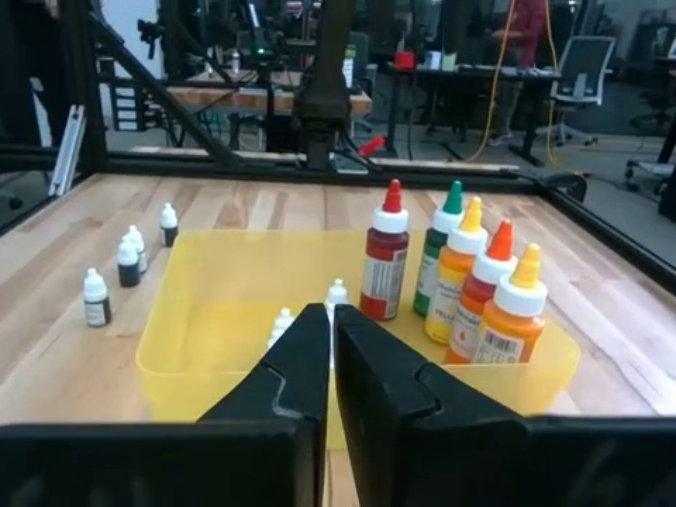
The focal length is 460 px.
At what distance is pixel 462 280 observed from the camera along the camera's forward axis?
0.35m

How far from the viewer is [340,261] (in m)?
0.41

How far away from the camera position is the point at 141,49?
234.1 centimetres

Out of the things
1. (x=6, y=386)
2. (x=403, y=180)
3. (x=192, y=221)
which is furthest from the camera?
(x=403, y=180)

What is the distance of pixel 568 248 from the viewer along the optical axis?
0.59m

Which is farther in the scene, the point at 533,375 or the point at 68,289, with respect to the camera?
the point at 68,289

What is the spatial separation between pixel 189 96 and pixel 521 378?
1.63m

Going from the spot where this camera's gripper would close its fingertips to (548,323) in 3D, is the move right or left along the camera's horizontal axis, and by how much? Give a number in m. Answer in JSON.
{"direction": "right", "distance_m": 0.130}

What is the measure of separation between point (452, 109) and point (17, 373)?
4967 millimetres

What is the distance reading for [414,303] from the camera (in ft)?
1.37

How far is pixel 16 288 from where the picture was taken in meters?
0.40

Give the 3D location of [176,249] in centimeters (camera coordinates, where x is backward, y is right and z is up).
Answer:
(-35.3, -12.8, 0.3)

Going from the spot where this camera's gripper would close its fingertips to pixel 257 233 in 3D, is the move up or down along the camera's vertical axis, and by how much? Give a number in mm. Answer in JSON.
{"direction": "up", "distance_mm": 36}

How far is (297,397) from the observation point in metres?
0.06

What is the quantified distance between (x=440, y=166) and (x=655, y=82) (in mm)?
5086

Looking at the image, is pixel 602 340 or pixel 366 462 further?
pixel 602 340

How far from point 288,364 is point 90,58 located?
0.74m

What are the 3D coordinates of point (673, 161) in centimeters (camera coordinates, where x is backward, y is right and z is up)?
(-426.5, 291.5, 80.7)

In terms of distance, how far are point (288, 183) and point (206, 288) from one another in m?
0.38

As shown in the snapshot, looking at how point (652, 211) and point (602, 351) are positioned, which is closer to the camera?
point (602, 351)

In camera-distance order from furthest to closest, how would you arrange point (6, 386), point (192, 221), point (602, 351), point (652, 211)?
point (652, 211) → point (192, 221) → point (602, 351) → point (6, 386)

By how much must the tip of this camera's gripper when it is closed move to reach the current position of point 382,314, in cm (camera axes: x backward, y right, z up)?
(-29.3, 3.7, -3.5)

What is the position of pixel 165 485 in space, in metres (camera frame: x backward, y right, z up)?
(-0.035, -0.014, -0.018)

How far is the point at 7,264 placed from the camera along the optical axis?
0.43 meters

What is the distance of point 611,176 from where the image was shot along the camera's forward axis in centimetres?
427.2

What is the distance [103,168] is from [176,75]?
63.77 inches

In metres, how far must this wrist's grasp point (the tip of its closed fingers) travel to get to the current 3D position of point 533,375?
0.20
